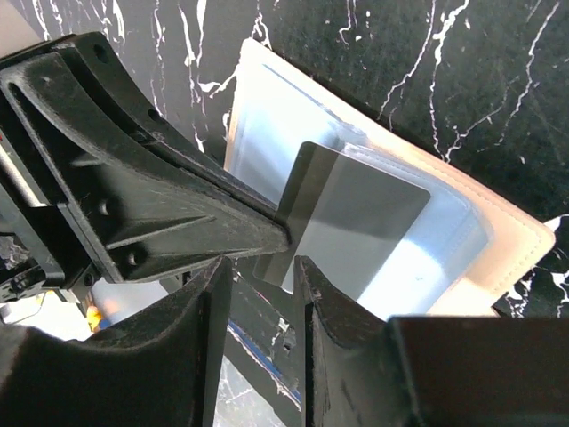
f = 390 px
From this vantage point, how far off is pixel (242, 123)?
0.210 metres.
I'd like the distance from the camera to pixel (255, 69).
0.190 metres.
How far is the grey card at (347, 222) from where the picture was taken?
0.164 metres.
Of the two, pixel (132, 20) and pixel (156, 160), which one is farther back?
Pixel (132, 20).
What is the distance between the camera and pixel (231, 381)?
0.390 metres.
